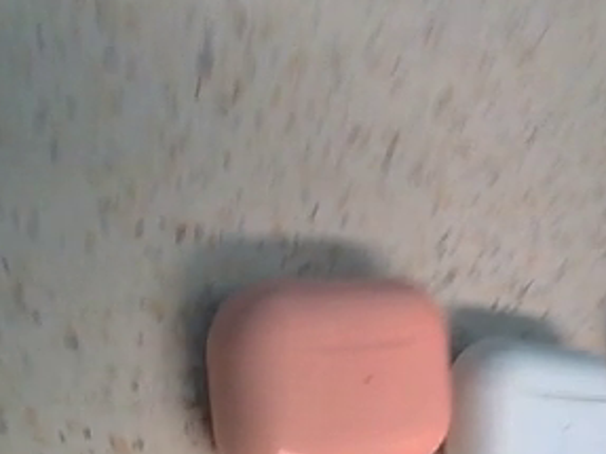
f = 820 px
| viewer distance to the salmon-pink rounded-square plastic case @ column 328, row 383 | 16.6 cm |
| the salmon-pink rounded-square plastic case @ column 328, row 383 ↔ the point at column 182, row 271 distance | 3.9 cm |
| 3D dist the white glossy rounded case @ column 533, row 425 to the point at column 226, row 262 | 8.8 cm |
